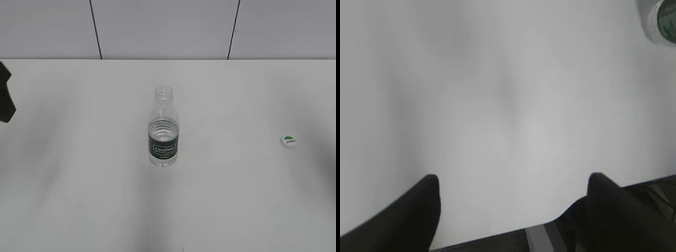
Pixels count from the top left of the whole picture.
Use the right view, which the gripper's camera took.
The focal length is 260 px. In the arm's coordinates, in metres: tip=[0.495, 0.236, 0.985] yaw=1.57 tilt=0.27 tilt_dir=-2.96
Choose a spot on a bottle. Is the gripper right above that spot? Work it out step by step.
Bottle: pixel (660, 21)
Going straight down, the gripper lands at: (518, 126)
Offset right in the image ≈ 0.161 m
Offset up in the image ≈ 0.128 m
Image right, in the arm's axes = (cos(yaw), sin(yaw)) = (cos(1.57), sin(1.57)) = (0.001, 1.000)
Image up, in the arm's axes = (-sin(yaw), cos(yaw)) = (-1.000, 0.001)
Move = offset right × image right + offset up × image up = 0.161 × (0.001, 1.000) + 0.128 × (-1.000, 0.001) = (-0.128, 0.161) m
Target = tip + move = (0.495, 0.236) + (-0.128, 0.161) = (0.367, 0.397) m
Length of the move = √((-0.128)² + 0.161²) = 0.206 m
Lined up (within 0.02 m)? 0.206 ≥ 0.02, so no
